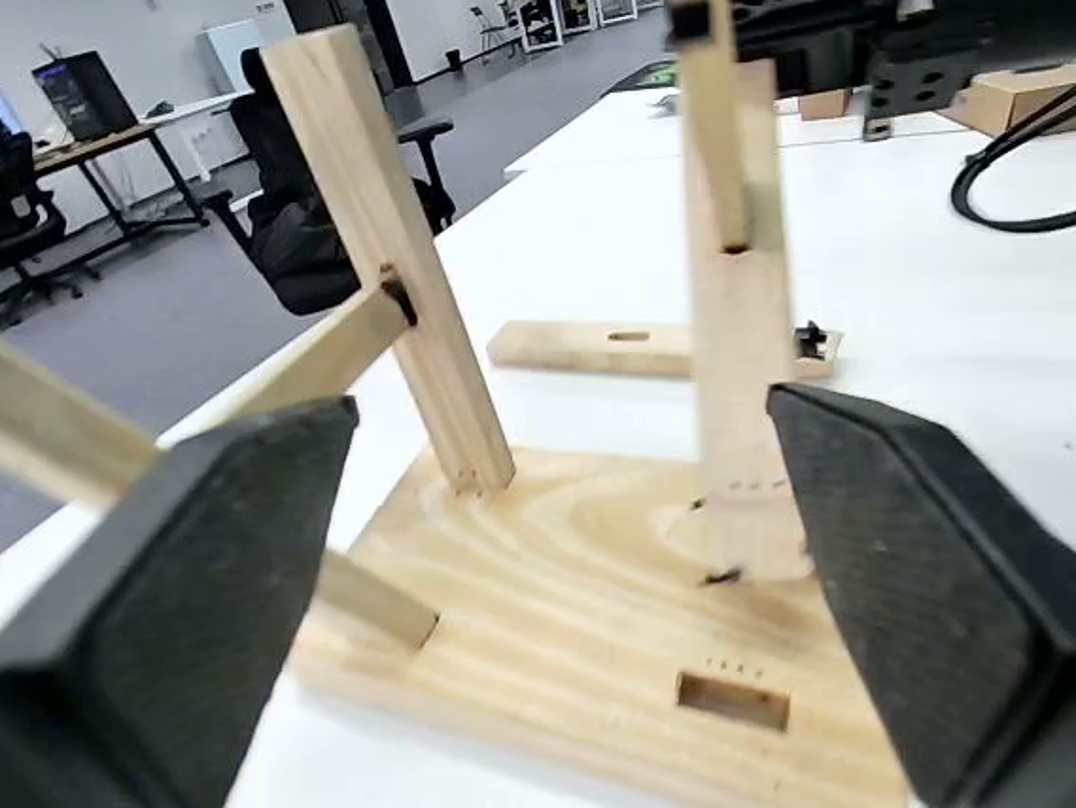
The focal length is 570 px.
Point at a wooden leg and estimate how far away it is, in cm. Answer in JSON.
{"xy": [322, 80], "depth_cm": 20.4}
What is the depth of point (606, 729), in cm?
19.9
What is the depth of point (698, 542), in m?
0.250
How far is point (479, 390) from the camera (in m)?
0.277
